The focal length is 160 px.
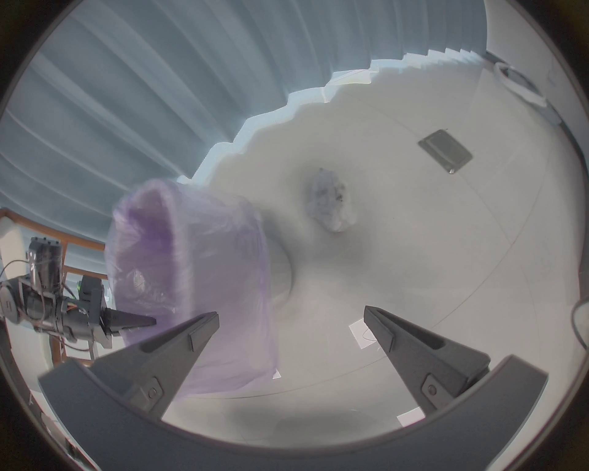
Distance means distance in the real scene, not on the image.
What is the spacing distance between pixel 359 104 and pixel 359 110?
4.1cm

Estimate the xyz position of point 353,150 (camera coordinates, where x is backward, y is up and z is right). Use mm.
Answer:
(-357, 215, 152)

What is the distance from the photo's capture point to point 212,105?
0.38 m

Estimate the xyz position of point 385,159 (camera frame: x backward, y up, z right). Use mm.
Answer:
(-320, 178, 215)

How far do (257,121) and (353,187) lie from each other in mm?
495

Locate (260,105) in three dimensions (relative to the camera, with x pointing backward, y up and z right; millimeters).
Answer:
(-475, 476, -121)

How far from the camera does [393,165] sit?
0.31 metres

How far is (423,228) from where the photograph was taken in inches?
10.00

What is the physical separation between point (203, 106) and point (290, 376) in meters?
0.74

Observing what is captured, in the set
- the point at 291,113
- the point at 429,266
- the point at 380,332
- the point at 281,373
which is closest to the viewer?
the point at 380,332

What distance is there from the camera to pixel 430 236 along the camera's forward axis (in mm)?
245

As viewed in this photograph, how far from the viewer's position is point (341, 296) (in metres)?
0.28

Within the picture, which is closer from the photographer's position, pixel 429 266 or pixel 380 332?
pixel 380 332

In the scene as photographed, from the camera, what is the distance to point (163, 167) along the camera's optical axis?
51.4 centimetres

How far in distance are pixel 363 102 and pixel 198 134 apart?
1.971ft

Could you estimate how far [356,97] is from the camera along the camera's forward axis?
412 mm

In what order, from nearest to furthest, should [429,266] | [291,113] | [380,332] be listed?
[380,332], [429,266], [291,113]

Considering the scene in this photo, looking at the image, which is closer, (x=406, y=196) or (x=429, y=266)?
(x=429, y=266)

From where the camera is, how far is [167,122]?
0.37 meters

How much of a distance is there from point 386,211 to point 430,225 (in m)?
0.09

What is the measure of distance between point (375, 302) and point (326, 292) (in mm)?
92

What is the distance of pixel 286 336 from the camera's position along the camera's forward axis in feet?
0.94

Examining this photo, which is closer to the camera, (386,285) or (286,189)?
(386,285)
